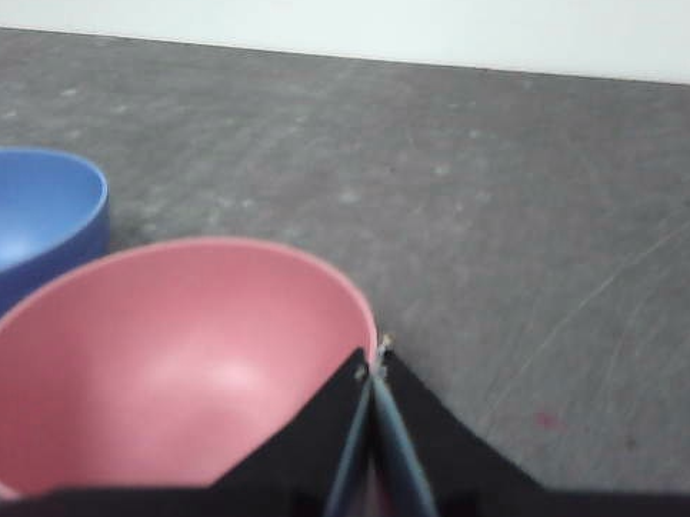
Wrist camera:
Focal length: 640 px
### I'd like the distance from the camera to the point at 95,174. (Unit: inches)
14.7 in

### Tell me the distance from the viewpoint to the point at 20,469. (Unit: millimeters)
240 mm

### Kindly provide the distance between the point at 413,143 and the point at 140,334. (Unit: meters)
0.344 m

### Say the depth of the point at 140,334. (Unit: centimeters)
30.6 cm

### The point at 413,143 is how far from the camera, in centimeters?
57.8 cm

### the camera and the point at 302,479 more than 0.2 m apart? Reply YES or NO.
NO

